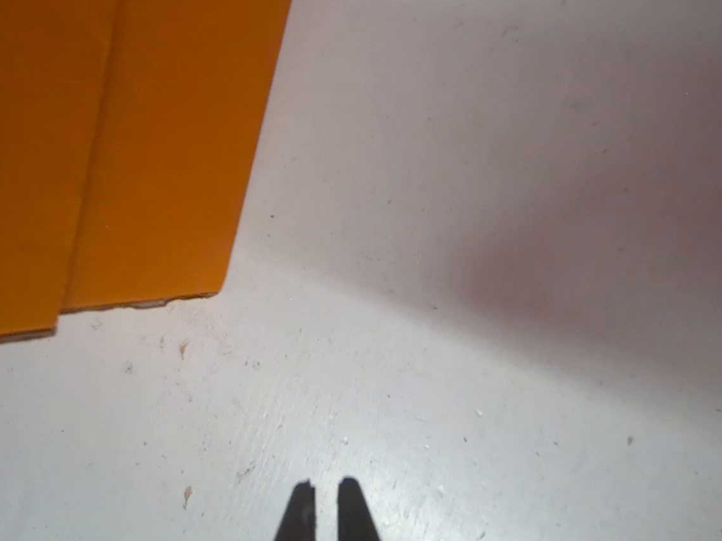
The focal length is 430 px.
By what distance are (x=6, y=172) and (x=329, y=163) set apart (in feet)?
0.35

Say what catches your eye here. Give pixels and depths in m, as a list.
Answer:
- table [600,342]: 0.145 m

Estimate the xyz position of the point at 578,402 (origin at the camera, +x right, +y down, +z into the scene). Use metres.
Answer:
(0.071, 0.040, 0.147)

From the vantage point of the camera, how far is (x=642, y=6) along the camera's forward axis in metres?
0.14

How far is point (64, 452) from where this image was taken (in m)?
0.22

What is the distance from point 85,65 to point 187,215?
0.06 meters

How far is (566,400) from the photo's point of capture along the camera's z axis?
14.8 cm

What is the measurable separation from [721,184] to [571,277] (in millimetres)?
48

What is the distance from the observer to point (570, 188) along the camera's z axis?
0.483 feet

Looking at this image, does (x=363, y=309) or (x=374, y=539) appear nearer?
(x=374, y=539)

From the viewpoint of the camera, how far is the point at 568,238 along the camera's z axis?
0.15 m

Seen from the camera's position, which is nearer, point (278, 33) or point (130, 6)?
point (130, 6)

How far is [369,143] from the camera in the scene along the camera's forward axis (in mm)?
168

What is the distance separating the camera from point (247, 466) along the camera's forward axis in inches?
7.31

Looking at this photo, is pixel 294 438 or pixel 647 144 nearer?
pixel 647 144

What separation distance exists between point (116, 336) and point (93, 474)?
69mm

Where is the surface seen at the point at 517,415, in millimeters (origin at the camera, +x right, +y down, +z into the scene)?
(53, 46, 153)

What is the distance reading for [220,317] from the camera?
0.19 metres
